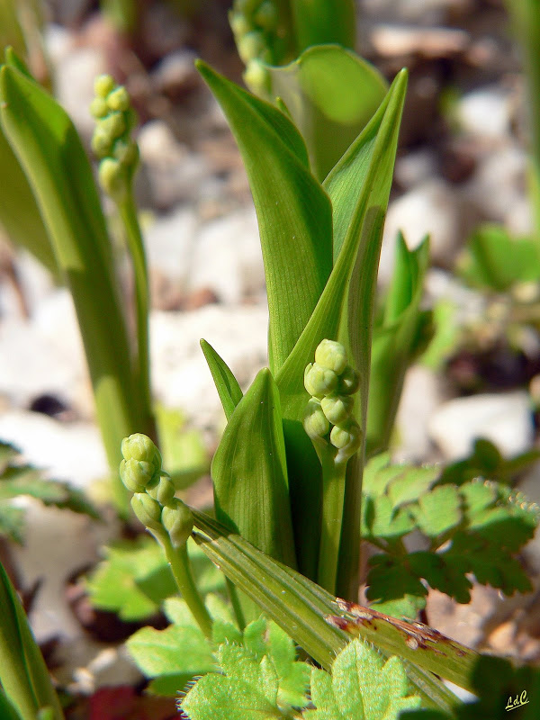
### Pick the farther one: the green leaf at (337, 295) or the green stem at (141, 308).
the green stem

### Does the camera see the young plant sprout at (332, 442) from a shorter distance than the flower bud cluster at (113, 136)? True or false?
true

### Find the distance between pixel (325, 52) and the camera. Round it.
28 cm

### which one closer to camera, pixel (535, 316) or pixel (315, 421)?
pixel (315, 421)

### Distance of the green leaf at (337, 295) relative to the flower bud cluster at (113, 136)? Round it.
10 cm

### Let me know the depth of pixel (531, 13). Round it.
37 cm

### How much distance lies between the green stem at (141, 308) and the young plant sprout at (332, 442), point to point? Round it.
12 cm

